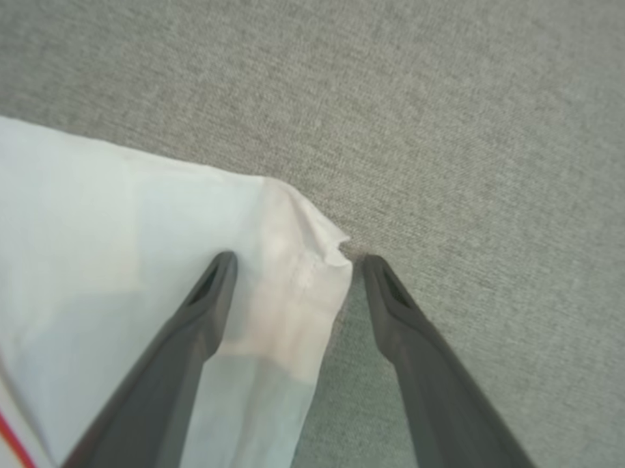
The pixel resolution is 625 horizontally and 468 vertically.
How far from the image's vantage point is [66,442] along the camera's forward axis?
86 millimetres

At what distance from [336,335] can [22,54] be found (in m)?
0.12

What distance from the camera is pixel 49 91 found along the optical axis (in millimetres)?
82

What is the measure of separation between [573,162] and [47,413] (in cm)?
19.6

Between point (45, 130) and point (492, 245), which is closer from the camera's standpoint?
point (45, 130)

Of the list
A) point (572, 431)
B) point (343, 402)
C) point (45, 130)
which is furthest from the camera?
point (572, 431)

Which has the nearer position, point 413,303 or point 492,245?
point 413,303

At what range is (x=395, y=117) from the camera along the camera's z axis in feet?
0.35

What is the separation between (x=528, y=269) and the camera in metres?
0.12

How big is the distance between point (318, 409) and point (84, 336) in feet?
0.24

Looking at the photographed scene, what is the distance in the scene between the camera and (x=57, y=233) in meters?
0.08

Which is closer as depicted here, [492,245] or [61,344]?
[61,344]

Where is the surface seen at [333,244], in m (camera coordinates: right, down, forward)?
(0.006, 0.003, 0.101)

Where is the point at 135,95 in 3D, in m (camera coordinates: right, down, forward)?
(-0.051, -0.040, 0.088)

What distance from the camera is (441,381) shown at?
67 millimetres

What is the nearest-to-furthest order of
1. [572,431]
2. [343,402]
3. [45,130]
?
[45,130], [343,402], [572,431]

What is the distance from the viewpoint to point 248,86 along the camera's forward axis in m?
0.10

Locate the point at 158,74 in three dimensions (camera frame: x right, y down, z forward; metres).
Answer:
(-0.045, -0.047, 0.089)

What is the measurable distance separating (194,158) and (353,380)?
0.09 m

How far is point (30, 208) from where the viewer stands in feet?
0.26

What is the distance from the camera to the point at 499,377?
118 mm

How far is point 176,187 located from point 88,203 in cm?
2.5

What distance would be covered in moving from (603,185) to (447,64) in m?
0.08
